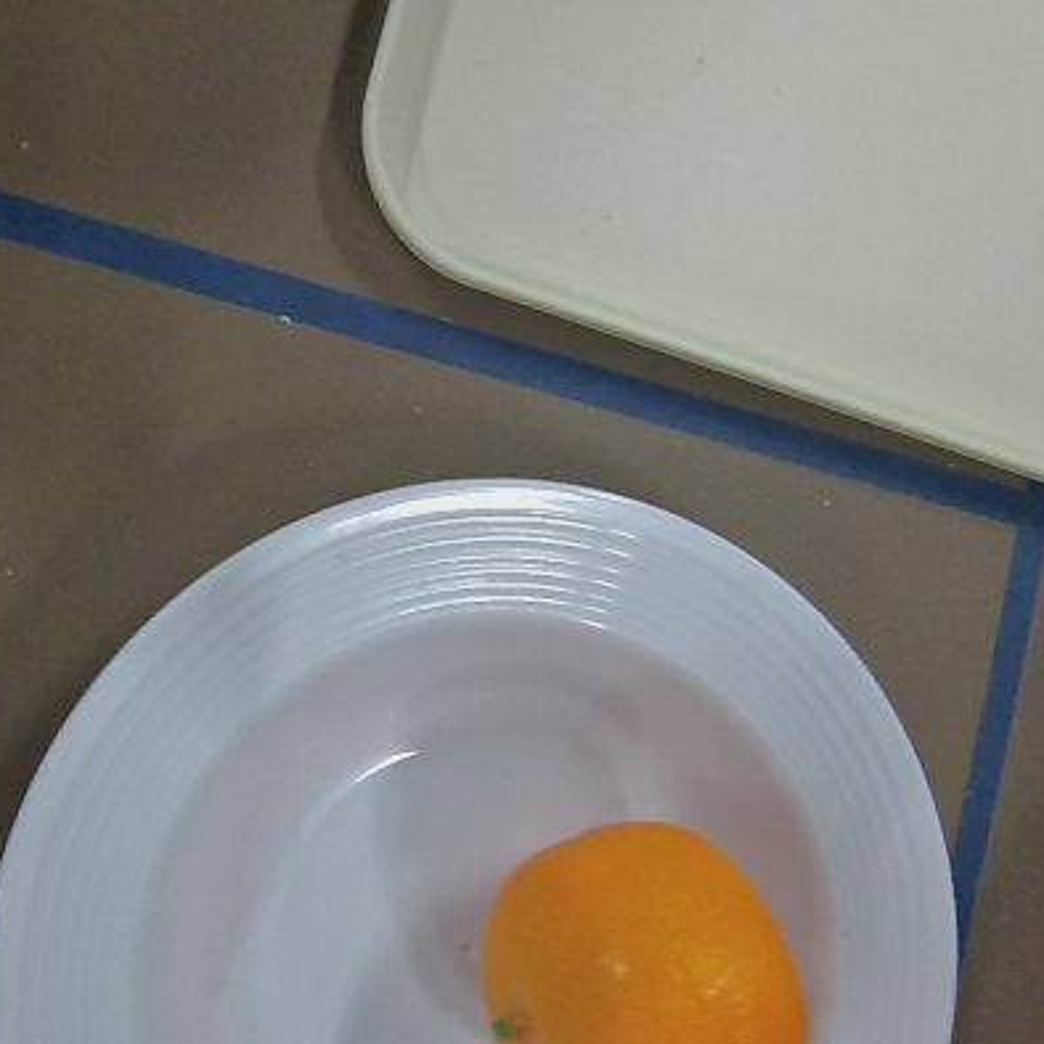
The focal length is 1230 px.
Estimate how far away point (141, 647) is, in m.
0.257
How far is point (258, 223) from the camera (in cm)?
28.7
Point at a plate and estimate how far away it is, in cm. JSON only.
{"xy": [446, 677], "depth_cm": 28.0}
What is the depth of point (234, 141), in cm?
28.5
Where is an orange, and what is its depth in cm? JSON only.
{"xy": [645, 1005], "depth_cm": 24.8}
